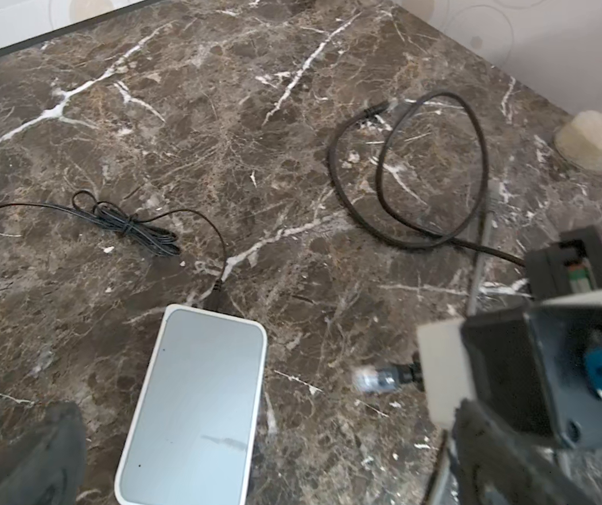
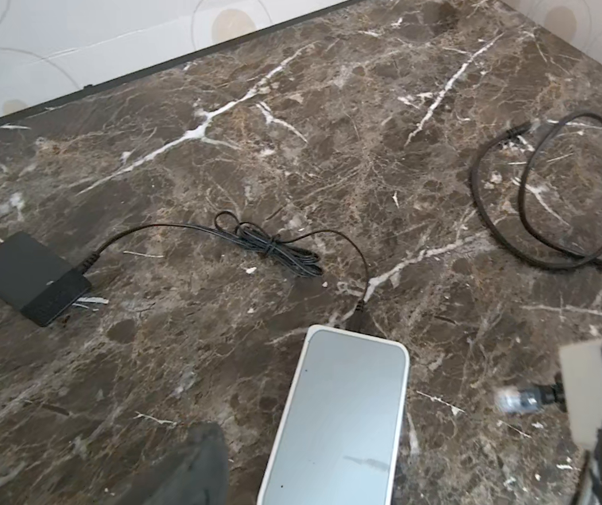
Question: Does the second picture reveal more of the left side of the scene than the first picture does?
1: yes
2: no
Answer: 1

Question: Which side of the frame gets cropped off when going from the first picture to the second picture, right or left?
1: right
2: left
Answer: 1

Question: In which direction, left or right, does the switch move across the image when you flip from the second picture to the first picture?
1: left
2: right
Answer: 1

